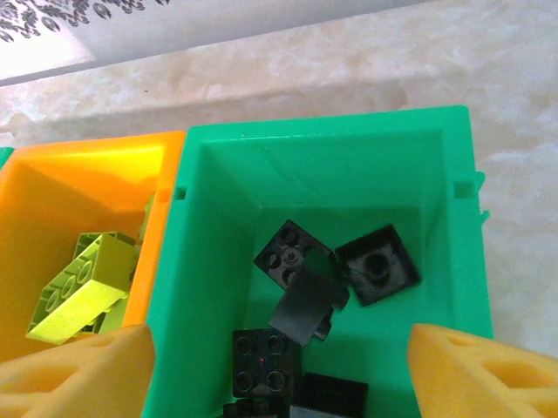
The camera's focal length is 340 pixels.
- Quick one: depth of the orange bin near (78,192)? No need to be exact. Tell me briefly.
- Somewhere near 0.22 m.
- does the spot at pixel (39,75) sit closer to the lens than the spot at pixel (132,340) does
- nope
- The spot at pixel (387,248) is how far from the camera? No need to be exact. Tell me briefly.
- About 0.17 m from the camera.
